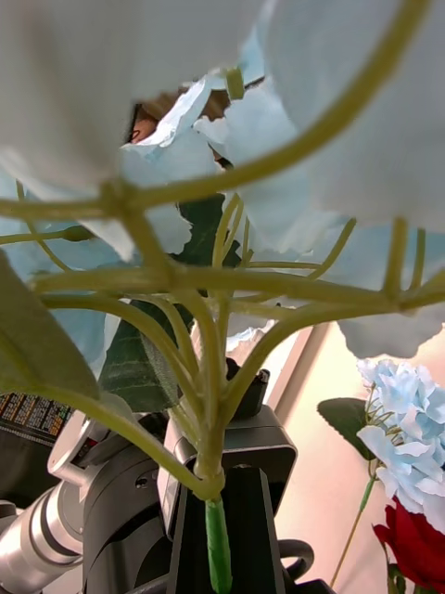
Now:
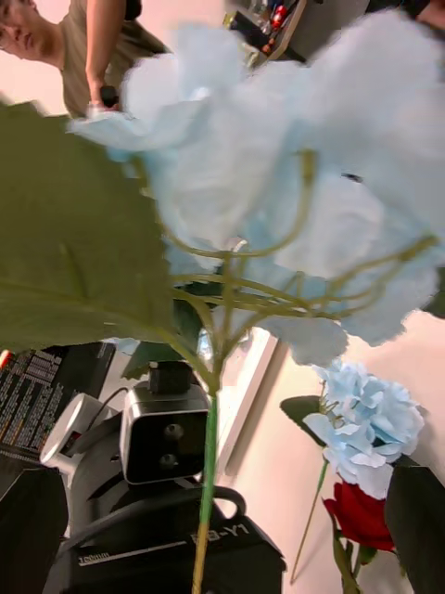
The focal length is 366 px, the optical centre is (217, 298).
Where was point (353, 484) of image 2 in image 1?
[415, 514]
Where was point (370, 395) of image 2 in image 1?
[436, 407]
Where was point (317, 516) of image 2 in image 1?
[357, 537]
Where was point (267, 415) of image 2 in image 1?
[296, 414]
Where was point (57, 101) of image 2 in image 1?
hidden
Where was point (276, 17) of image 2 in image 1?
out of view
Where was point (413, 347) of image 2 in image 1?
out of view
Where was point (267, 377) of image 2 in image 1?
[296, 373]
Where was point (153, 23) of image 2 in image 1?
out of view
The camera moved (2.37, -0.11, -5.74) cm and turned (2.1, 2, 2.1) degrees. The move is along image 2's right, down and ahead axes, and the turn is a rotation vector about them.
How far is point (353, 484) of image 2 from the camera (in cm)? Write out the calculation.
Match in image 1: (415, 514)
Lens distortion: small
Corrected for the turn = (415, 514) rotated by (-2.1, -2, -2.1) degrees = (411, 521)
Parallax in x = 411 - 353 = 58 px
Pixels from centre = 411 - 217 = 194 px
Depth = (focal length * move right - pixels from centre * move ahead) / parallax = (366 * 2.37 - 194 * (-5.74)) / 58 = (867.42 - (-1113.56)) / 58 = 1980.98 / 58 = 34.2 cm
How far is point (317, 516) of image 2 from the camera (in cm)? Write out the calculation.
Match in image 1: (357, 537)
Lens distortion: small
Corrected for the turn = (357, 537) rotated by (-2.1, -2, -2.1) degrees = (355, 548)
Parallax in x = 355 - 317 = 38 px
Pixels from centre = 355 - 217 = 138 px
Depth = (focal length * move right - pixels from centre * move ahead) / parallax = (366 * 2.37 - 138 * (-5.74)) / 38 = (867.42 - (-792.12)) / 38 = 1659.54 / 38 = 43.7 cm
